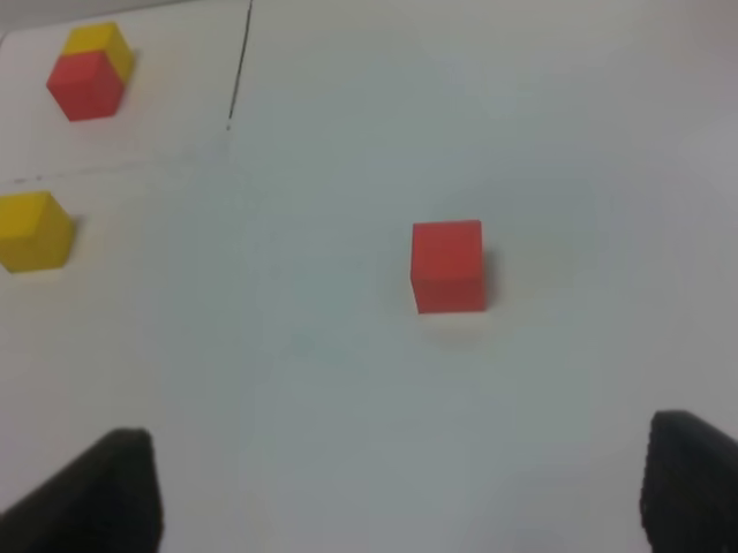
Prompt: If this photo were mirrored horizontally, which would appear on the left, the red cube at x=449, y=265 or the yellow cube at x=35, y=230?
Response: The red cube

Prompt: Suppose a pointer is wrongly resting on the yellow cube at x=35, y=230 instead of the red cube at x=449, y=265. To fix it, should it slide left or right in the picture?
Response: Right

